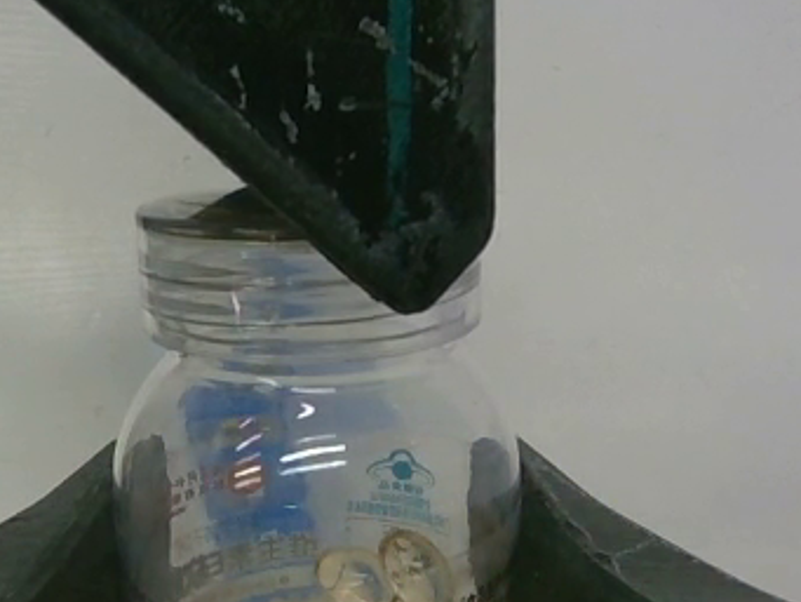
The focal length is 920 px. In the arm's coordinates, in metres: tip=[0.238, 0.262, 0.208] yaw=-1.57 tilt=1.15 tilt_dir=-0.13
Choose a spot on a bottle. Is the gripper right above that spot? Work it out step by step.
Bottle: pixel (318, 466)
Where the gripper would land: (324, 445)
Offset right in the image ≈ -0.015 m
Offset up in the image ≈ -0.009 m
Image right, in the arm's axes = (cos(yaw), sin(yaw)) = (cos(-1.57), sin(-1.57)) = (0.001, -1.000)
Image up, in the arm's axes = (-sin(yaw), cos(yaw)) = (1.000, 0.001)
Move = offset right * image right + offset up * image up = -0.015 * (0.001, -1.000) + (-0.009) * (1.000, 0.001) = (-0.009, 0.015) m
New position = tip + move = (0.238, 0.262) + (-0.009, 0.015) = (0.229, 0.277) m
Distance to move = sqrt((-0.009)^2 + 0.015^2) = 0.017 m
Lined up (within 0.02 m)? 0.017 < 0.02, so yes
